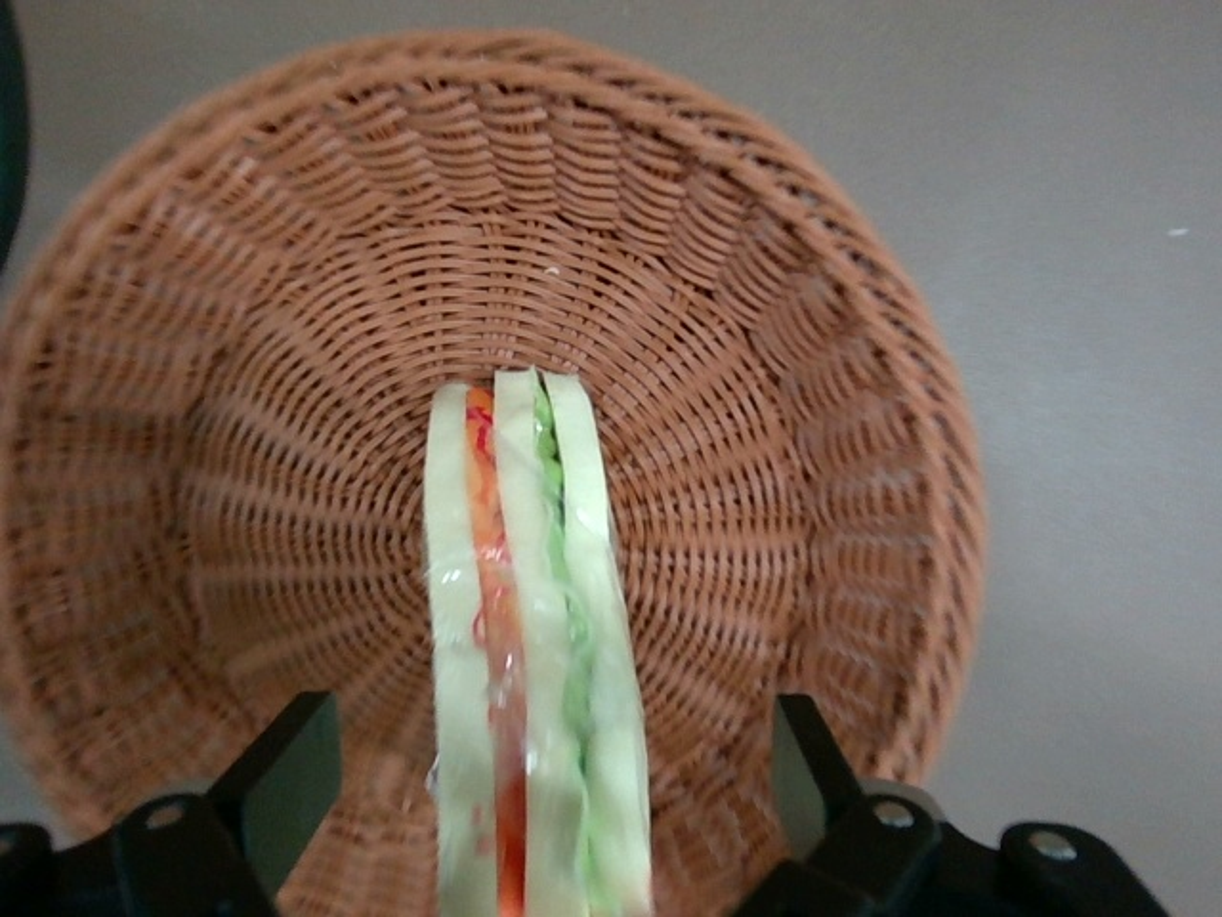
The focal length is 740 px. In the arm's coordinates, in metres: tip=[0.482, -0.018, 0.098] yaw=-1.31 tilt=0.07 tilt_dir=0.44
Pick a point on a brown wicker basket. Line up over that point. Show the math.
Brown wicker basket: pixel (388, 218)
Where the gripper would land: (569, 664)
Gap right in the picture ≈ -0.061 m
Gap up in the picture ≈ 0.125 m
Picture right, in the arm's axes = (cos(yaw), sin(yaw)) = (cos(-1.31), sin(-1.31)) = (0.258, -0.966)
Picture up, in the arm's axes = (-sin(yaw), cos(yaw)) = (0.966, 0.258)
Move = gap right × picture right + gap up × picture up = -0.061 × (0.258, -0.966) + 0.125 × (0.966, 0.258) = (0.105, 0.091) m
New position = tip + move = (0.482, -0.018) + (0.105, 0.091) = (0.587, 0.073) m
Distance to move = √(0.105² + 0.091²) = 0.139 m
Lined up before moving (within 0.02 m)? 0.139 ≥ 0.02, so no
